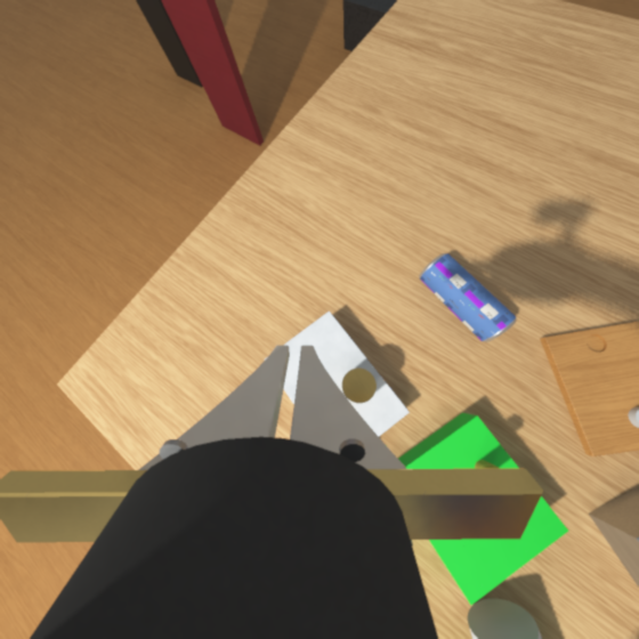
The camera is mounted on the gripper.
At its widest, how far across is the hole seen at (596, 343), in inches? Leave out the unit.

1.0

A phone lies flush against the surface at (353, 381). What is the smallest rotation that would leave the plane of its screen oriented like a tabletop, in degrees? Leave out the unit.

0

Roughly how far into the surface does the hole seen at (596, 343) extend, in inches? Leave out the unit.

0.2

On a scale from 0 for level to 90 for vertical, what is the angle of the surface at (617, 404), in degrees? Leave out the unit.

0

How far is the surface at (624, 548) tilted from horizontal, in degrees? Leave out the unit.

90

